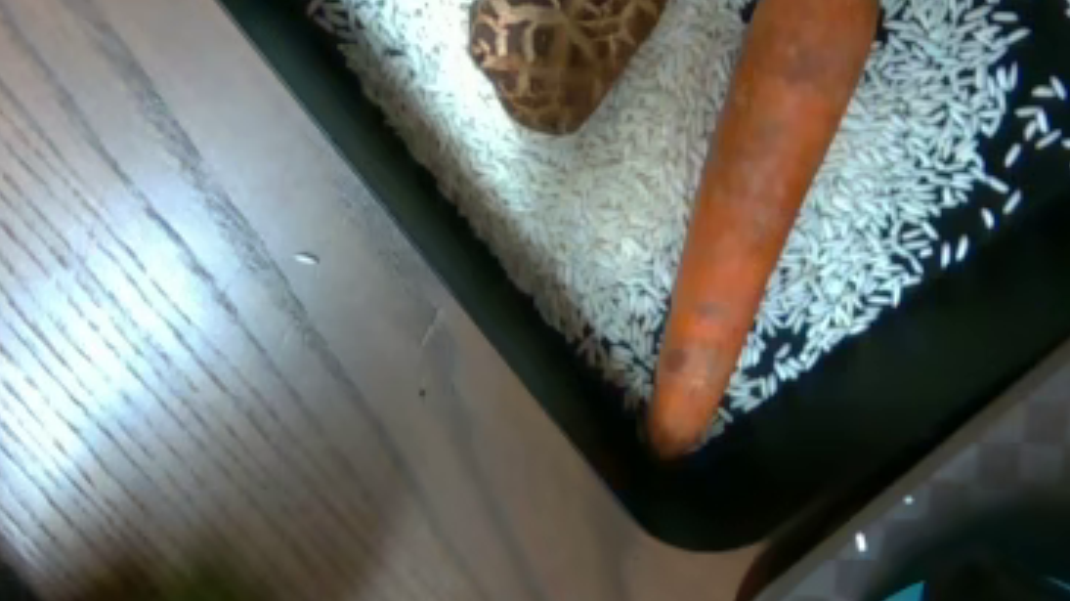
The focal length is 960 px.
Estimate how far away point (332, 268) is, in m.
0.261
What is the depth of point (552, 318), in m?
0.264
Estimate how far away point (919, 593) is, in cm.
27.7
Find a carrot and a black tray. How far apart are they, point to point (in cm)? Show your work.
Carrot: pixel (813, 19), depth ≈ 22.1 cm
Black tray: pixel (813, 452), depth ≈ 26.1 cm
Gap in the image plane ≈ 11.0 cm
Depth gap = 26.1 - 22.1 = 4.0 cm
Straight-line distance = √(gap in the image plane² + depth gap²) = √(11.0² + 4.0²) = 11.7 cm
